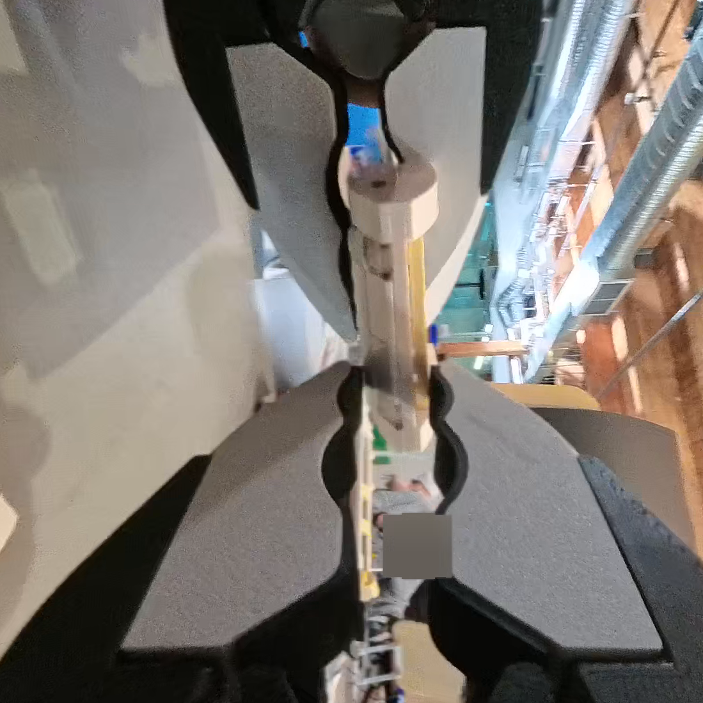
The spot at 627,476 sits 27.4 inches from the camera.
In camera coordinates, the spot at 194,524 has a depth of 3.2 inches.
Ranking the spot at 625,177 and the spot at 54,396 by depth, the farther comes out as the spot at 625,177.
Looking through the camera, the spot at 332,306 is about 6.8 inches away.
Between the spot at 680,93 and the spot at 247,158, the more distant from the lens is the spot at 680,93.
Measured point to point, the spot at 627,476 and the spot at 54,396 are 29.4 inches apart.
